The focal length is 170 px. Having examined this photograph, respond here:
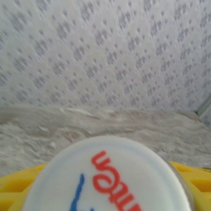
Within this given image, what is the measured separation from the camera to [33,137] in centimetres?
55.3

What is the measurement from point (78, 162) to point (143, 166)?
0.02 m

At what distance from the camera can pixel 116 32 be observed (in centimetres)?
54.2

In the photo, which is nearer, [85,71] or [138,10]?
[138,10]

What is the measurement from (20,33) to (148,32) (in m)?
0.39

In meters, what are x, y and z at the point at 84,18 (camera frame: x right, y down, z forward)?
(-0.060, -0.247, 0.493)

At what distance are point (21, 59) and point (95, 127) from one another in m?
0.34

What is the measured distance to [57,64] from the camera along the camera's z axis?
573 millimetres

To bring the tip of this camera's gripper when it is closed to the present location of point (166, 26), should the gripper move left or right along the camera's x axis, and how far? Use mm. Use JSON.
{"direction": "right", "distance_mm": 197}

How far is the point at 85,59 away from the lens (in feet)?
1.92

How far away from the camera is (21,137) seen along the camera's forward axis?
0.54 meters

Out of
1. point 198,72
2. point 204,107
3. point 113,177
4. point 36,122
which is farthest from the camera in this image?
point 204,107

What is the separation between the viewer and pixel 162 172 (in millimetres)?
61

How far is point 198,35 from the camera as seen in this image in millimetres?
616

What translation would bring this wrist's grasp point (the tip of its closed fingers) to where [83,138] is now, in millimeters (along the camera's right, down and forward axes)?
(-79, 79, 510)

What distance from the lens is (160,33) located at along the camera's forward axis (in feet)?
1.90

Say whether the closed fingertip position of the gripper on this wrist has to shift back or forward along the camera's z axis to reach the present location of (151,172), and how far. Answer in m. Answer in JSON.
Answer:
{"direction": "back", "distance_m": 0.032}

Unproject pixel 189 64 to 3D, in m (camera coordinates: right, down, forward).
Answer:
(0.351, -0.171, 0.706)

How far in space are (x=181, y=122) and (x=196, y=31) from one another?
1.351 ft

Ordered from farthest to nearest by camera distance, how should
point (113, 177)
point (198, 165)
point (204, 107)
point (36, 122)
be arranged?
point (204, 107) > point (198, 165) > point (36, 122) > point (113, 177)

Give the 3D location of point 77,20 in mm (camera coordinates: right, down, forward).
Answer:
(-79, -242, 492)

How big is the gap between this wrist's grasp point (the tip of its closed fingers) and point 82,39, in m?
0.51

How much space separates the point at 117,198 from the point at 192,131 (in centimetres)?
84.4

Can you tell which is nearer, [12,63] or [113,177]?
[113,177]

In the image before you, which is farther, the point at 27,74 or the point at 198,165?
the point at 198,165

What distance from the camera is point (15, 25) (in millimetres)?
465

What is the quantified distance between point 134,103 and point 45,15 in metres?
0.50
